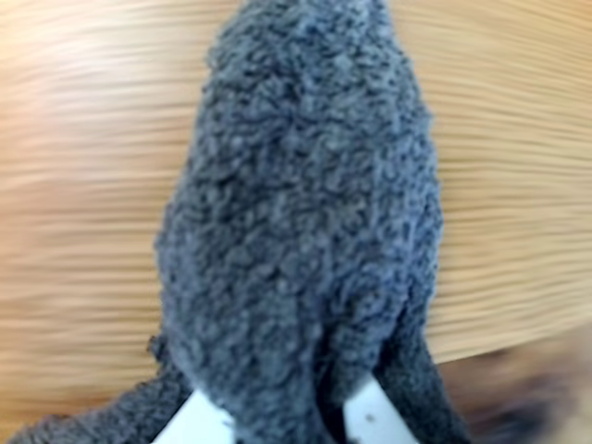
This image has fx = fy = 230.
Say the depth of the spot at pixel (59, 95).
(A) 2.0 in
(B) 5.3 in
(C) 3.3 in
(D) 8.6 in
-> C
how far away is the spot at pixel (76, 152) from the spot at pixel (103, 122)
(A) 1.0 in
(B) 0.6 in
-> B
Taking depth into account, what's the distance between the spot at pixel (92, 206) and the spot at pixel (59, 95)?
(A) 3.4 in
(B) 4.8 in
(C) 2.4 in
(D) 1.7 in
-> D
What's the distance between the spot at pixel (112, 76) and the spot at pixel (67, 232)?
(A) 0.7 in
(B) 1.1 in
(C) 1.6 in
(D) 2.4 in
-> D
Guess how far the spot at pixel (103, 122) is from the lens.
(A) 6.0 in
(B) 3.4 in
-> B
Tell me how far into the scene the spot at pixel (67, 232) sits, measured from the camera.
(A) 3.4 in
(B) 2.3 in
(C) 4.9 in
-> A
